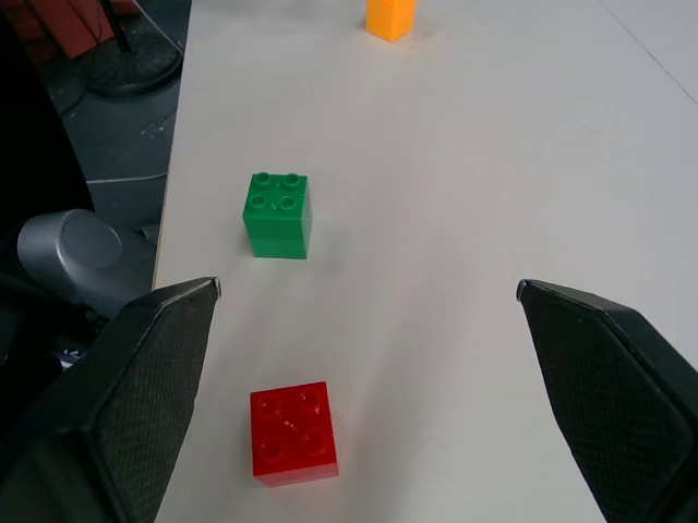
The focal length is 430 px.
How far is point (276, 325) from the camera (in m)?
0.22
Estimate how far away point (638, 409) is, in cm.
6.3
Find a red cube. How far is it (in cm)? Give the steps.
Pixel: (295, 451)
Opposite edges: (284, 388), (297, 482)
Span in pixels = √((297 − 284)² + (482 − 388)²) = 95 px
Actual span ≈ 3.7 cm
Distance = focal length × actual span / span in pixels = 430 × 3.7 / 95 = 16.7 cm
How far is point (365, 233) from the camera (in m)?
0.25
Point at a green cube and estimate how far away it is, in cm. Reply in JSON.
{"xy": [277, 215], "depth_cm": 21.1}
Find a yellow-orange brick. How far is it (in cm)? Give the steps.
Pixel: (388, 16)
Opposite edges: (366, 21), (412, 21)
Span in pixels = 412 − 366 = 46 px
Actual span ≈ 3.9 cm
Distance = focal length × actual span / span in pixels = 430 × 3.9 / 46 = 36.5 cm
